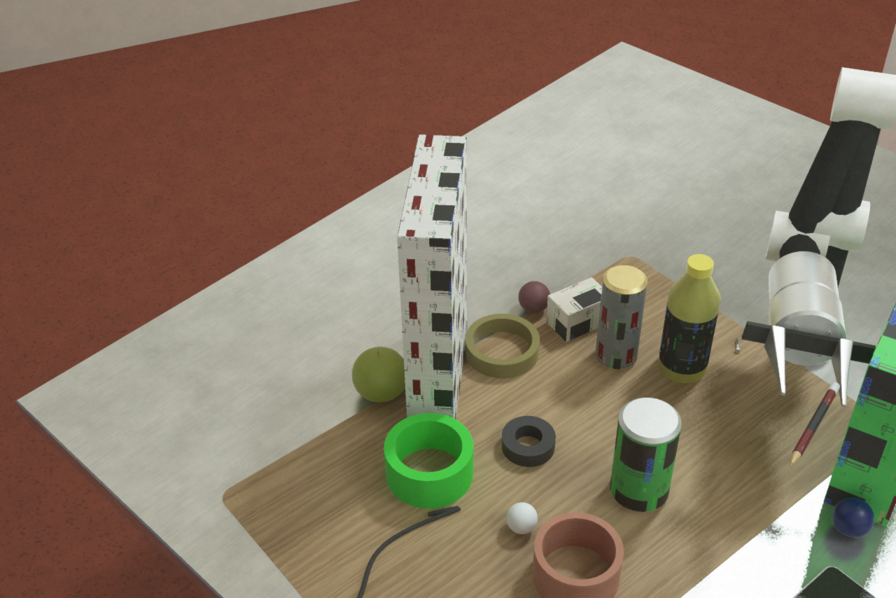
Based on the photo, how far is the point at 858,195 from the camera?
1.27 m

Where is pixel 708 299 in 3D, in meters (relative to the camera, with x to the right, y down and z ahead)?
(0.306, 0.000, 1.308)

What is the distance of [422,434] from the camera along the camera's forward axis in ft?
4.25

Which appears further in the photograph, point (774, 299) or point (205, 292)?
point (205, 292)

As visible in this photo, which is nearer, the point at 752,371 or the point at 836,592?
the point at 836,592

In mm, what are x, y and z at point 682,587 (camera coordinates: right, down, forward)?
(245, 301, 1165)

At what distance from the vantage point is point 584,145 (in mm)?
1789

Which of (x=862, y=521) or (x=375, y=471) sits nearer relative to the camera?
(x=862, y=521)

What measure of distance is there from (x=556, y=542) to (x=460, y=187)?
398mm

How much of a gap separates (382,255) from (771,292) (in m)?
0.57

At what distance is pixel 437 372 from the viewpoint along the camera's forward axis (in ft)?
4.12

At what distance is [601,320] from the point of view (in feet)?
4.49

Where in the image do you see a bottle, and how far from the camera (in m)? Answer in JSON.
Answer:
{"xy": [689, 323], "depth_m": 1.322}

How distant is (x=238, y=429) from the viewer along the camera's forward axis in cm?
134.0

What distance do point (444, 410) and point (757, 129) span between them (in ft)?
2.75

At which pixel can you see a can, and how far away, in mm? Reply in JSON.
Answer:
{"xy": [645, 454], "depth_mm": 1170}

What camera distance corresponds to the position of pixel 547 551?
118.9 cm

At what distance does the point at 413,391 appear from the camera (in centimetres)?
127.8

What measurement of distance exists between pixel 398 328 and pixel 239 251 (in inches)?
48.10
